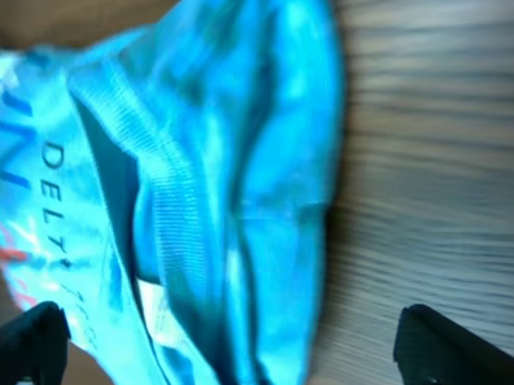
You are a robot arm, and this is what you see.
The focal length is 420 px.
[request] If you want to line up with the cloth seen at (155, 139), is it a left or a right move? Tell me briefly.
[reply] Left for the cloth seen at (155, 139).
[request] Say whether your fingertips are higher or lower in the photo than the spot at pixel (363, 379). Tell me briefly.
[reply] In the photo, the fingertips appear higher than the spot at pixel (363, 379).
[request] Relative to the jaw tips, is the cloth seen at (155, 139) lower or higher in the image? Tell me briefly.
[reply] The cloth seen at (155, 139) is higher in the image.
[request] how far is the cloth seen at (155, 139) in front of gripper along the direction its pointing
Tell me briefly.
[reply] 2.5 in ahead.
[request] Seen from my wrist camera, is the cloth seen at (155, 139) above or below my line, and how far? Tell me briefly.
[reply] Roughly 0.8 in up.
